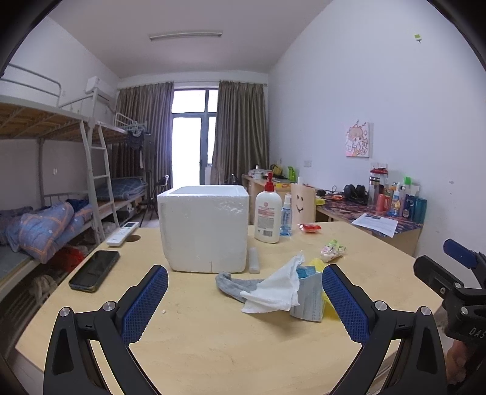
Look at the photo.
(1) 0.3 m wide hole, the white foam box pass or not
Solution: Yes
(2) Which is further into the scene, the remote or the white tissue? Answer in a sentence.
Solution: The remote is the more distant one.
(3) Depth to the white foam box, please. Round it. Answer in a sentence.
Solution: It's 0.33 m away.
